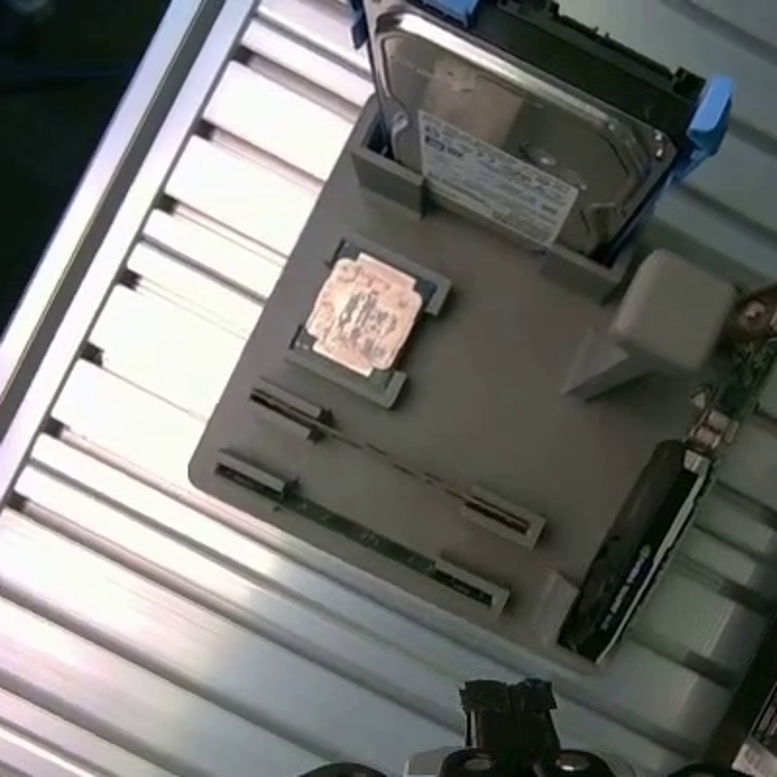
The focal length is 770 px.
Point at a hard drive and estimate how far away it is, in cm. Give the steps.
Location: (533, 124)
Edges: (368, 39), (668, 185)
Span in pixels = √((668 - 368)² + (185 - 39)²) = 334 px
Actual span ≈ 10.3 cm
Distance from the camera = focal length · actual span / span in pixels = 770 · 10.3 / 334 = 23.7 cm
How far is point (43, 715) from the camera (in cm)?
36.4
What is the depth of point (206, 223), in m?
0.362
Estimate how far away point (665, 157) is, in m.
0.223
